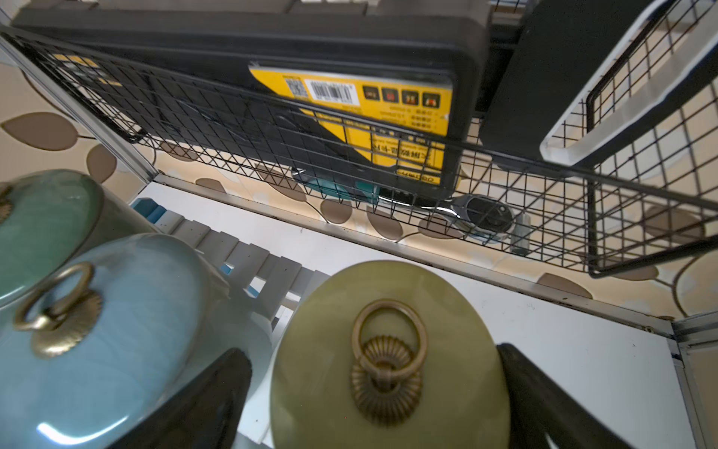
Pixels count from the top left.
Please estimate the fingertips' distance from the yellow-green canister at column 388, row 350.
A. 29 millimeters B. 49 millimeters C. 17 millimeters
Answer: A
